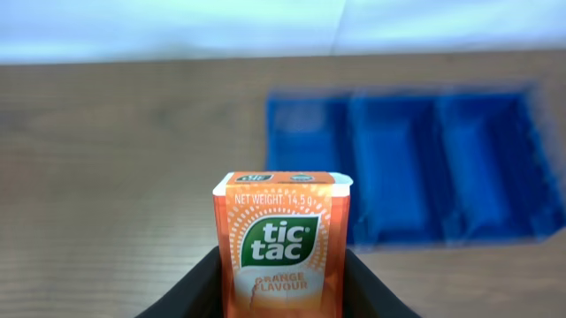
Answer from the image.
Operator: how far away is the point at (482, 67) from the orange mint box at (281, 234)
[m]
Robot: Around 0.483 m, point to point.
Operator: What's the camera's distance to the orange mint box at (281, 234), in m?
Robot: Looks like 0.078 m.
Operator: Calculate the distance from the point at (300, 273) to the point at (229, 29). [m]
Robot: They're about 0.371 m apart.
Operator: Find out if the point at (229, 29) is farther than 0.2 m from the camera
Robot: Yes
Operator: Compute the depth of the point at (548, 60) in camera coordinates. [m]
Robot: Looks like 0.426 m.
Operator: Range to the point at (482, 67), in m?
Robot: About 0.420 m from the camera.
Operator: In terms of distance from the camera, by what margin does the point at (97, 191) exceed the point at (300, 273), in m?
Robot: By about 0.274 m.
